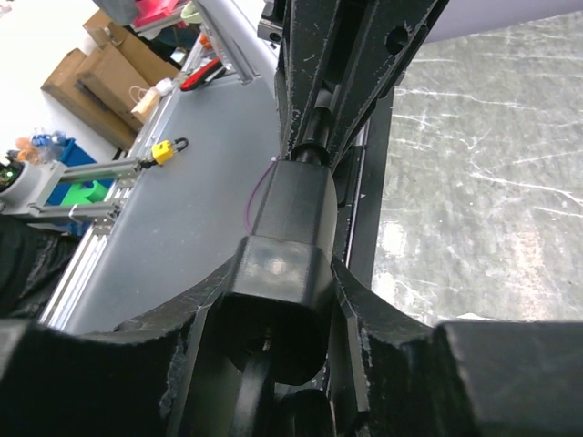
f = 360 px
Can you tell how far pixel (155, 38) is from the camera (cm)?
148.8
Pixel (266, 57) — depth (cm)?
43.8
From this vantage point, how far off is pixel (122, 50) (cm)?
218.2
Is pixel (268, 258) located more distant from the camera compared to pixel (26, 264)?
No.
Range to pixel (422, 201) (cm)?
48.8
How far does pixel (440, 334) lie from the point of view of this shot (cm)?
3.3
